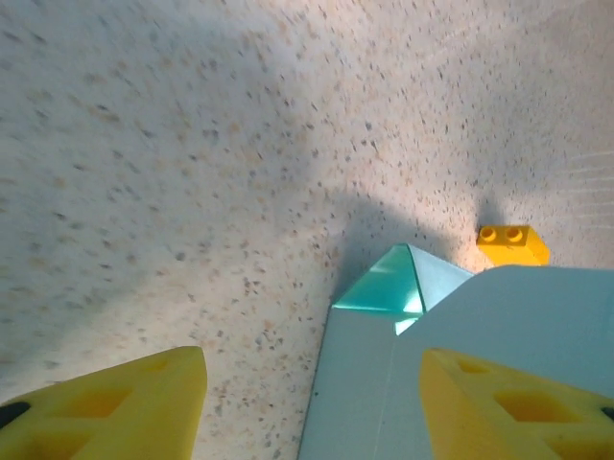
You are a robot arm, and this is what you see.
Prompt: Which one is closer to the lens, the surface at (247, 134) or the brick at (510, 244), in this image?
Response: surface at (247, 134)

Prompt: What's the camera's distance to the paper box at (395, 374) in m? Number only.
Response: 0.133

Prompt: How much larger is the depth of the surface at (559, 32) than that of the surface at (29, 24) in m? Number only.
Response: 0.257

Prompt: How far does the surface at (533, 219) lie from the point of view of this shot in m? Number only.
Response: 0.314

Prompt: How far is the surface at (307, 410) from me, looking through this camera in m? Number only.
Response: 0.159

